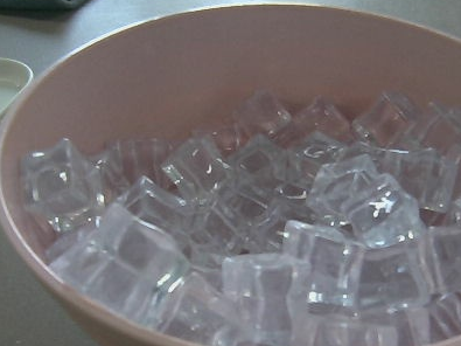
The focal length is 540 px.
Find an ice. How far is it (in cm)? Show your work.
Position in the image: (68, 203)
Endpoints: (47, 149), (78, 226)
Span in pixels = √((78 - 47)² + (226 - 149)²) = 83 px
Actual span ≈ 2.9 cm
Distance = focal length × actual span / span in pixels = 540 × 2.9 / 83 = 18.9 cm
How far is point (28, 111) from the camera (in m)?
0.195
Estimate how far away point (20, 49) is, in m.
0.425
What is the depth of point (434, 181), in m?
0.223
